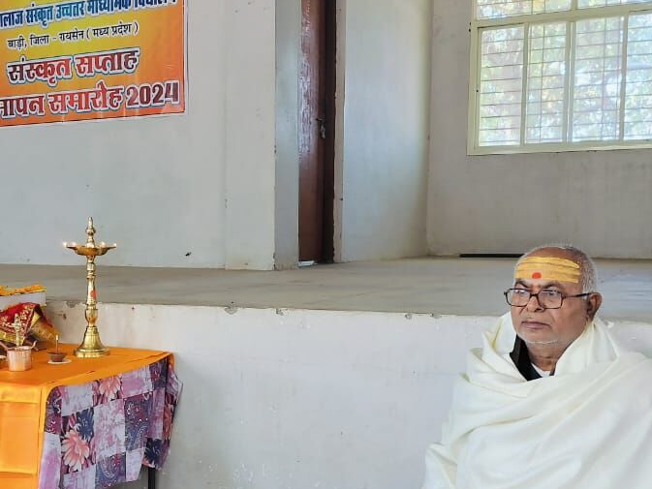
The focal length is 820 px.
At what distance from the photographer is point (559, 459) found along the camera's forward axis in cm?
181

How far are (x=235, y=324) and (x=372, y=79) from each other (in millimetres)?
4815

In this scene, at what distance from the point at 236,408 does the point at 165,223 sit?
10.4ft

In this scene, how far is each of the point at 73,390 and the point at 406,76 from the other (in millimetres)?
6411

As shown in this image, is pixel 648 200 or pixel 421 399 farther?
pixel 648 200

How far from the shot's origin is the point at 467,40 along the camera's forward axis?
878cm

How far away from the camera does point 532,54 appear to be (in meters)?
8.59

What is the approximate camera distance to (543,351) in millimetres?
1971

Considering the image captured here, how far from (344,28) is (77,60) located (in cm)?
207

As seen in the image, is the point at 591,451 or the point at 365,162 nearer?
the point at 591,451

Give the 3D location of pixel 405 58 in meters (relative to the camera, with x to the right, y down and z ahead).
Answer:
(0.73, -1.75, 8.05)

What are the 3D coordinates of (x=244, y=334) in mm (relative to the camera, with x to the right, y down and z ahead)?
(-273, 302, 2714)

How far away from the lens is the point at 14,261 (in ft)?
20.0

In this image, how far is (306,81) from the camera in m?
6.23

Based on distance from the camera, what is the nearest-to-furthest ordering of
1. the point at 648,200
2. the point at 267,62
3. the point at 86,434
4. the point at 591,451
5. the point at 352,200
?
1. the point at 591,451
2. the point at 86,434
3. the point at 267,62
4. the point at 352,200
5. the point at 648,200

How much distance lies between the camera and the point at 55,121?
5.93 meters

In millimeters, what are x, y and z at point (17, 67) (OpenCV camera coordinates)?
(-2299, -1324, 6003)

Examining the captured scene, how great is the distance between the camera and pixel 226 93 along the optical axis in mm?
5404

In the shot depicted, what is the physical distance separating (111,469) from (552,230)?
22.6 feet

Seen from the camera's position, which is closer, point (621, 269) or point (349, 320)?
point (349, 320)

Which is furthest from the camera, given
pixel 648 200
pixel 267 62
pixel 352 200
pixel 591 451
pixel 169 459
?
pixel 648 200

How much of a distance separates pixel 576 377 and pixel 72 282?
2899 millimetres

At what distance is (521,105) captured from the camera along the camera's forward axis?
341 inches
